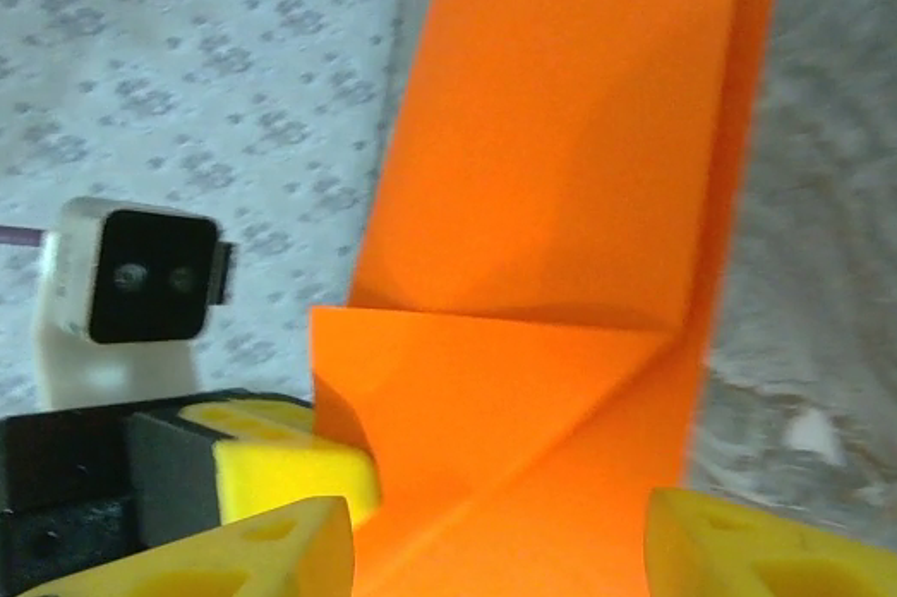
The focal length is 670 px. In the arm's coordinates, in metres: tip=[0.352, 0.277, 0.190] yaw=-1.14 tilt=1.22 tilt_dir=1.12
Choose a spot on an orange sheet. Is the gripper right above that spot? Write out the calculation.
Orange sheet: pixel (511, 357)
Going straight down, the gripper lands: right of the image
Gap right in the image: about -0.039 m
Gap up in the image: about 0.035 m
Image right, in the arm's axes = (cos(yaw), sin(yaw)) = (cos(-1.14), sin(-1.14)) = (0.418, -0.909)
Image up, in the arm's axes = (-sin(yaw), cos(yaw)) = (0.909, 0.418)
Move = gap right * image right + gap up * image up = -0.039 * (0.418, -0.909) + 0.035 * (0.909, 0.418) = (0.016, 0.050) m
Goal = tip + move = (0.352, 0.277) + (0.016, 0.050) = (0.368, 0.327) m
Distance to move = sqrt(0.016^2 + 0.050^2) = 0.052 m
Lined up (within 0.02 m)? 0.052 >= 0.02, so no
